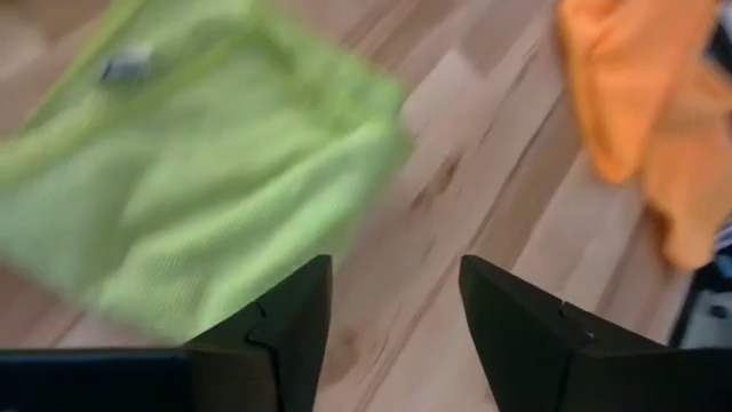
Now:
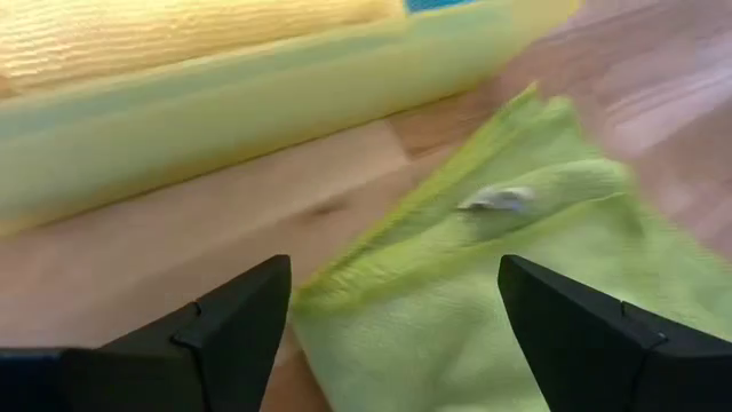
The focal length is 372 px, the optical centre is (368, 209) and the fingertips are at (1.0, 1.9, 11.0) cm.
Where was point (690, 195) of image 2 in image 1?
[358, 11]
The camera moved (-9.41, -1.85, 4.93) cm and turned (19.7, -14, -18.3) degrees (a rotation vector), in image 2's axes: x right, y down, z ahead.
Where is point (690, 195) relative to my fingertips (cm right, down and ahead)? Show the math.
Match in image 1: (358, 11)
Lens distortion: small
Without the rotation = (358, 11) rotated by (-19.7, 14, 18.3) degrees = (485, 169)
Shift in x = 485 - 690 = -205 px
Pixels from centre = 485 - 368 = 117 px
Depth = (focal length × move right - pixels from centre × move ahead) / shift = (372 × (-9.41) - 117 × 4.93) / (-205) = (-3500.52 - 576.81) / (-205) = -4077.33 / (-205) = 19.9 cm
Right of the camera ≈ 17.5 cm
Down from the camera ≈ -0.8 cm
Offset = (right, down, depth) - fingertips = (17.5, -0.8, 19.9) - (1.0, 1.9, 11.0) = (16.5, -2.7, 8.9) cm
Would the fingertips close on that exact spot? no
